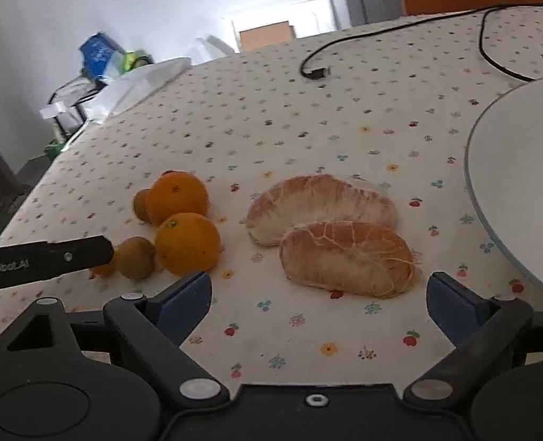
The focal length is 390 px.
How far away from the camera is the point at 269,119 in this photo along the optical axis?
352mm

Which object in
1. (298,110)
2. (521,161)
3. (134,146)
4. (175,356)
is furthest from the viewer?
(134,146)

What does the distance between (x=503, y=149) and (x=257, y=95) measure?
274 millimetres

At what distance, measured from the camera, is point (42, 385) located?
0.056m

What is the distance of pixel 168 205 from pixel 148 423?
210 mm

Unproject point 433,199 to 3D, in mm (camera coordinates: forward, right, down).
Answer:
(219, 95, -12)

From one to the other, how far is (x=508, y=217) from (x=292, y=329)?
0.117 metres

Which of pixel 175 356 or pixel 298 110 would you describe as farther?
pixel 298 110

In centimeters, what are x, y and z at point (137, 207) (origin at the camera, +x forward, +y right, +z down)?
(28.4, -10.0, -0.8)

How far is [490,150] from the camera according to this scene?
0.184 metres

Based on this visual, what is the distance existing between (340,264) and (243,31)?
1704mm

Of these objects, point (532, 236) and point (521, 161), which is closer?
point (532, 236)

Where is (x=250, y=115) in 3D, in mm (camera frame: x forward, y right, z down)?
(372, -22, -100)

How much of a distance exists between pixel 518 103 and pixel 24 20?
8.103ft

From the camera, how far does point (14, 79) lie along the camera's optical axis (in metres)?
2.031

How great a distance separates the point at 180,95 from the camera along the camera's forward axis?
48.0 cm

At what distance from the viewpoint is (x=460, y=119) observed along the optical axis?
0.265 metres

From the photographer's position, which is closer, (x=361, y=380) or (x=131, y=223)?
(x=361, y=380)

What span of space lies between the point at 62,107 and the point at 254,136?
1917 millimetres

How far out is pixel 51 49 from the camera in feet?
6.132

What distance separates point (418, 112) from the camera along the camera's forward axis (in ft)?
0.942

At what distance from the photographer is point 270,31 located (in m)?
1.617

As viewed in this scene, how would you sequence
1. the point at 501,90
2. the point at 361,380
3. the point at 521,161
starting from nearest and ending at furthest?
the point at 361,380, the point at 521,161, the point at 501,90
